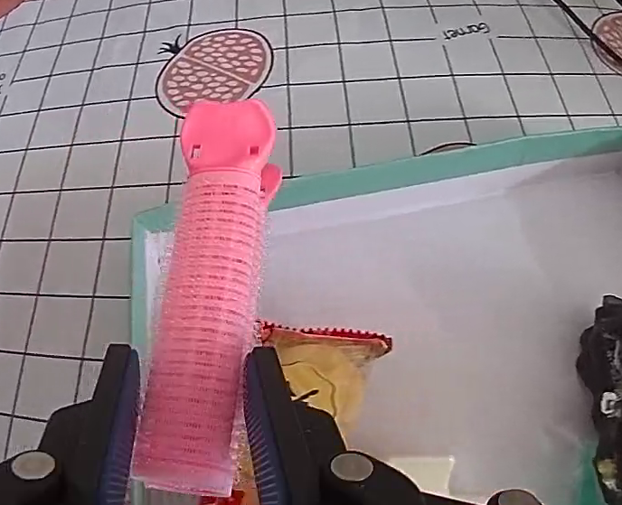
* **estimated depth of the point at column 316, row 196:** 8.9 inches
* **the point at column 538, row 382 depth estimate:** 8.0 inches
* **the point at column 70, row 168 distance from viewpoint:** 10.6 inches
* **the point at column 335, row 44 compared to the point at column 468, row 153, nearer:** the point at column 468, row 153
* **distance from the point at column 335, row 44 to the point at column 468, row 153:** 4.6 inches
* **est. distance the point at column 385, row 451 to the point at column 425, row 322:** 2.1 inches
* **depth reading for the point at column 385, row 451:** 7.7 inches
